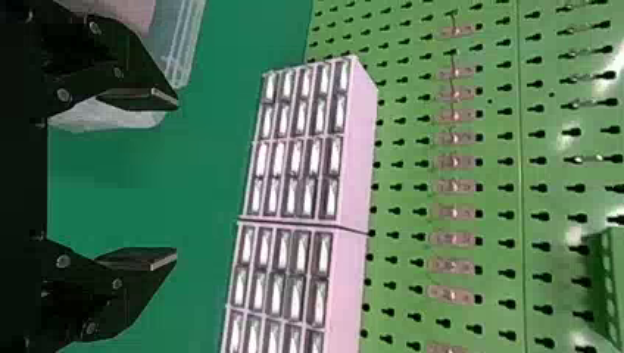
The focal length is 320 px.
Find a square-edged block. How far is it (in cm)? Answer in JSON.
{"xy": [311, 171], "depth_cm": 58.8}
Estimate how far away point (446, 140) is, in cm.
64.3
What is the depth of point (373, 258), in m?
0.667
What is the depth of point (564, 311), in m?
0.494
